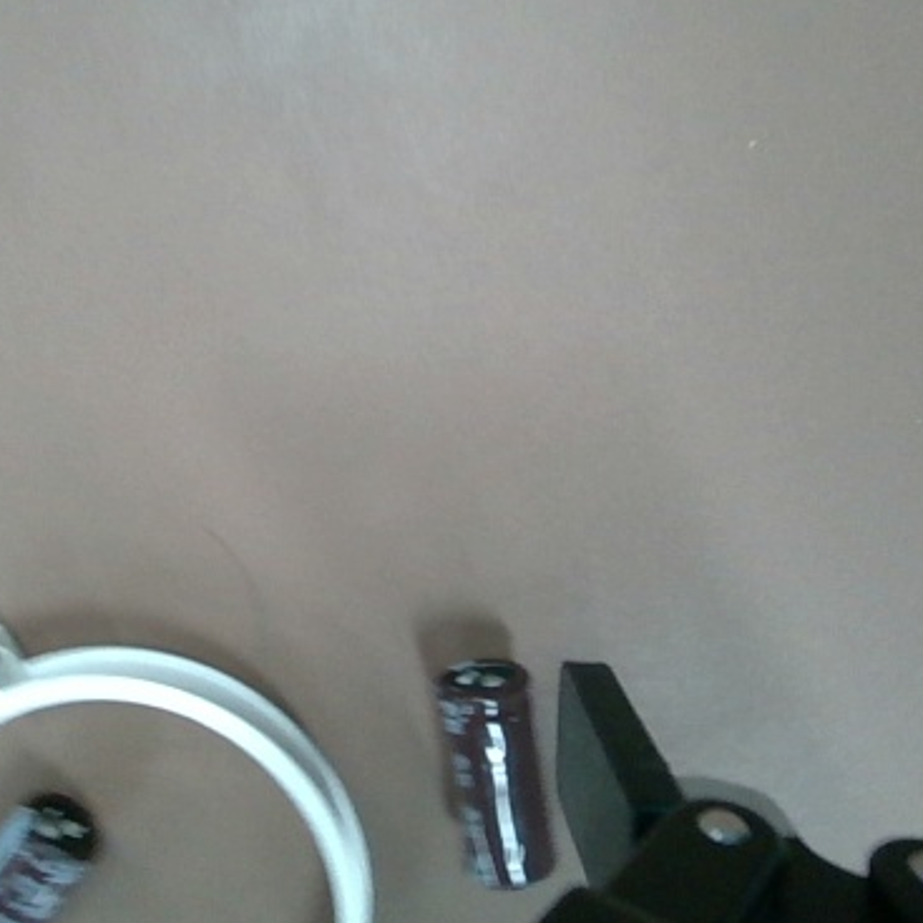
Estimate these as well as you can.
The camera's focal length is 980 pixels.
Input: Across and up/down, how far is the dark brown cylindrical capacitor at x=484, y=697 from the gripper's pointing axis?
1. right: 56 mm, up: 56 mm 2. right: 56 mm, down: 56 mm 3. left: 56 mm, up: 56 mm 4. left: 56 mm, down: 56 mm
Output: 2
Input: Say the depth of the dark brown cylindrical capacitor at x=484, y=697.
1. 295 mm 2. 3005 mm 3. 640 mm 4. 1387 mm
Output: 1
